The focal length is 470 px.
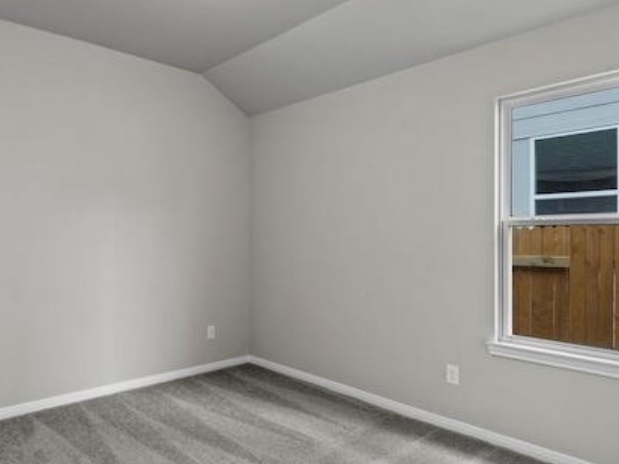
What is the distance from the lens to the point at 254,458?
99.3 inches

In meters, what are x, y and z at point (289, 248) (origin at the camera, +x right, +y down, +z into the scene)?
(-0.19, 0.15, 4.10)

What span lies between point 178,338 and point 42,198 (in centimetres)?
159

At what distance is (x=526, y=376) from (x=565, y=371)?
202 millimetres

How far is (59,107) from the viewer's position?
318 cm

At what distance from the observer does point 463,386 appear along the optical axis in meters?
3.03

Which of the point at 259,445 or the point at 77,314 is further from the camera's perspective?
the point at 77,314

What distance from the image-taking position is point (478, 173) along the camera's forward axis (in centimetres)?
300

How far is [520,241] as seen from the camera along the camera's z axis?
9.72 feet

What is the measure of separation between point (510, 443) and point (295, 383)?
163 cm

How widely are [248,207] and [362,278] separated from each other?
1.45 meters

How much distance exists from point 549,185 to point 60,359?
3.36 m

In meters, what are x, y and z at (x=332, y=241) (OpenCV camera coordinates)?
(0.17, 0.08, 3.77)

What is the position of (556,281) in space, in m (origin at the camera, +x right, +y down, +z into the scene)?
(1.38, 0.29, 2.87)

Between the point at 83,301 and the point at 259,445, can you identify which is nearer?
the point at 259,445

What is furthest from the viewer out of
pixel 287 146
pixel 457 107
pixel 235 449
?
pixel 287 146

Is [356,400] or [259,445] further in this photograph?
[356,400]

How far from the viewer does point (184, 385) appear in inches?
145

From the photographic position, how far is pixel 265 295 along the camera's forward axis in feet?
14.2

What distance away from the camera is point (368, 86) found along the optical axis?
3542 mm

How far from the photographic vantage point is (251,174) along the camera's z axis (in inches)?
175

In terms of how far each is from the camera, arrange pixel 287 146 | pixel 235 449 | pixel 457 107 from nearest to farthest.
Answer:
pixel 235 449, pixel 457 107, pixel 287 146

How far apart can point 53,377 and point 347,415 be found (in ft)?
6.88
